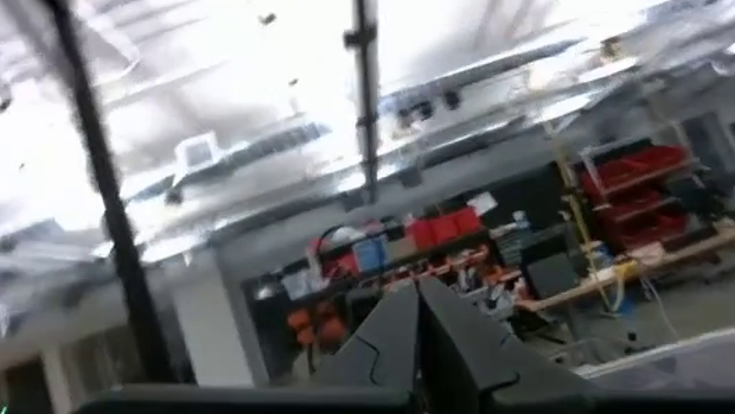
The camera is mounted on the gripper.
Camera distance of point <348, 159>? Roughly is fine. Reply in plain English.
The camera is 4.9 metres from point <348, 159>.
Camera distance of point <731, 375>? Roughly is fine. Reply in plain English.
The camera is 0.4 metres from point <731, 375>.
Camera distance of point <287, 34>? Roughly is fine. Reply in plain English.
The camera is 3.1 metres from point <287, 34>.
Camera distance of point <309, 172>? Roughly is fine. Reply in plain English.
The camera is 4.9 metres from point <309, 172>.
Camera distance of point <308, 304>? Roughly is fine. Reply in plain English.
The camera is 2.8 metres from point <308, 304>.
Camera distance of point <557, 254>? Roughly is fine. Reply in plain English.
The camera is 2.4 metres from point <557, 254>.
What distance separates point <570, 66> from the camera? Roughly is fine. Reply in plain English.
Estimated at 4.5 metres.
